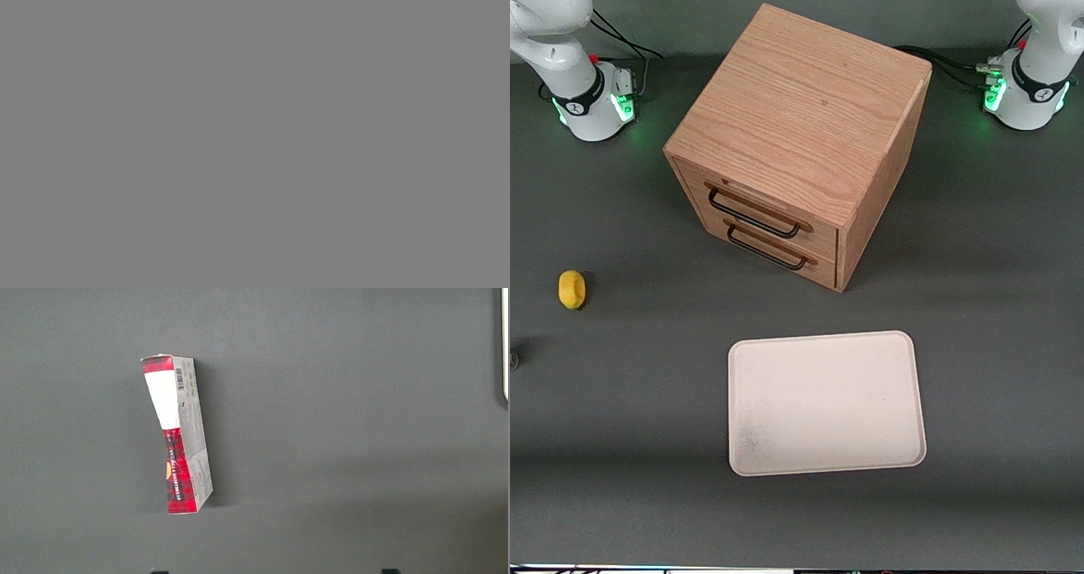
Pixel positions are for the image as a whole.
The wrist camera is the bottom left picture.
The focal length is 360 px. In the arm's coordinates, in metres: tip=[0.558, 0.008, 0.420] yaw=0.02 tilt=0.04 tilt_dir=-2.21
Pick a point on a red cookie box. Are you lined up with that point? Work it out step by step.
Red cookie box: at (177, 433)
Spot straight below the gripper: (297, 439)
Offset right in the image ≈ -0.153 m
Offset up in the image ≈ 0.024 m
Image right, in the arm's axes = (cos(yaw), sin(yaw)) = (cos(0.02), sin(0.02)) = (1.000, 0.020)
Image up, in the arm's axes = (-sin(yaw), cos(yaw)) = (-0.020, 1.000)
Move = offset right × image right + offset up × image up = -0.153 × (1.000, 0.020) + 0.024 × (-0.020, 1.000) = (-0.153, 0.021) m
New position = tip + move = (0.558, 0.008) + (-0.153, 0.021) = (0.405, 0.029) m
Distance to move = √((-0.153)² + 0.021²) = 0.154 m
Lined up (within 0.02 m)? 0.154 ≥ 0.02, so no
